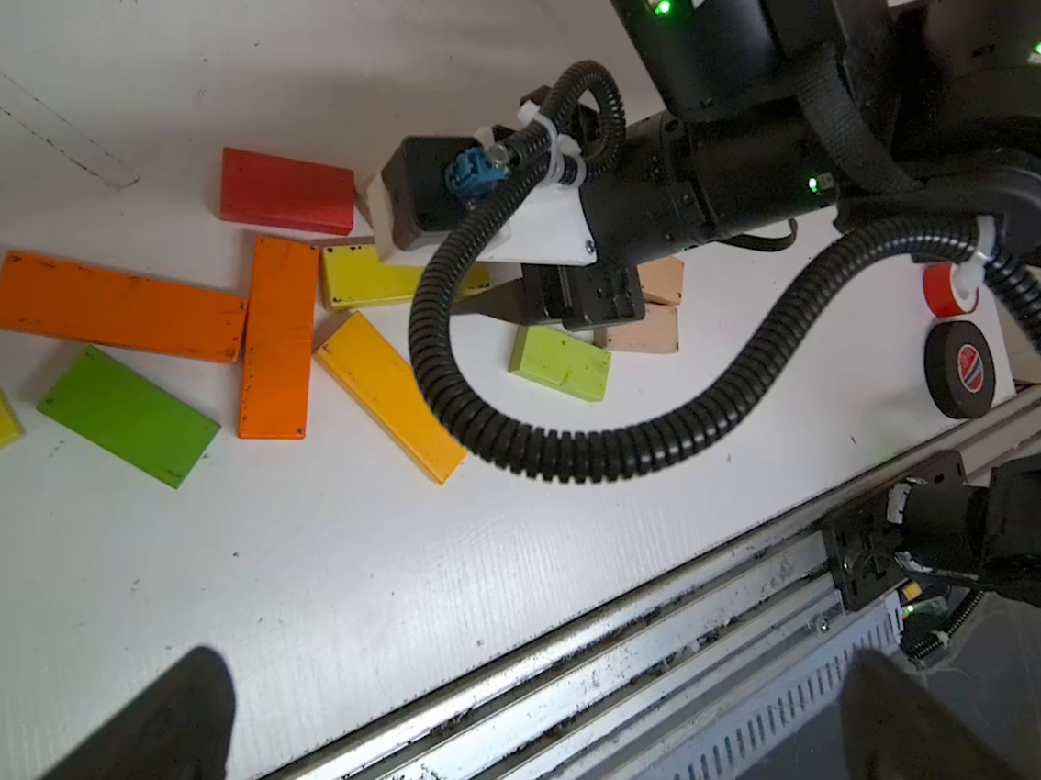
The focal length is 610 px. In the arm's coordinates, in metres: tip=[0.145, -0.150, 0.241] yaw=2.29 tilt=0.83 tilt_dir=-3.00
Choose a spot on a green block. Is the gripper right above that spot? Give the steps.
Green block: at (103, 402)
Where the gripper would land: (286, 538)
Error right in the image ≈ -0.077 m
Error up in the image ≈ 0.055 m
Image right, in the arm's axes = (cos(yaw), sin(yaw)) = (cos(2.29), sin(2.29)) = (-0.659, 0.752)
Image up, in the arm's axes = (-sin(yaw), cos(yaw)) = (-0.752, -0.659)
Move = error right * image right + error up * image up = -0.077 * (-0.659, 0.752) + 0.055 * (-0.752, -0.659) = (0.009, -0.094) m
Target = tip + move = (0.145, -0.150) + (0.009, -0.094) = (0.154, -0.244) m
Distance to move = sqrt(0.009^2 + (-0.094)^2) = 0.094 m
Lined up (within 0.02 m)? 0.094 >= 0.02, so no
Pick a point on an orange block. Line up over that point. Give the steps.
Orange block: at (60, 299)
Where the gripper would land: (286, 538)
Error right in the image ≈ -0.095 m
Error up in the image ≈ 0.093 m
Image right, in the arm's axes = (cos(yaw), sin(yaw)) = (cos(2.29), sin(2.29)) = (-0.659, 0.752)
Image up, in the arm's axes = (-sin(yaw), cos(yaw)) = (-0.752, -0.659)
Move = error right * image right + error up * image up = -0.095 * (-0.659, 0.752) + 0.093 * (-0.752, -0.659) = (-0.007, -0.133) m
Target = tip + move = (0.145, -0.150) + (-0.007, -0.133) = (0.138, -0.283) m
Distance to move = sqrt((-0.007)^2 + (-0.133)^2) = 0.133 m
Lined up to begin with (within 0.02 m)? 0.133 >= 0.02, so no
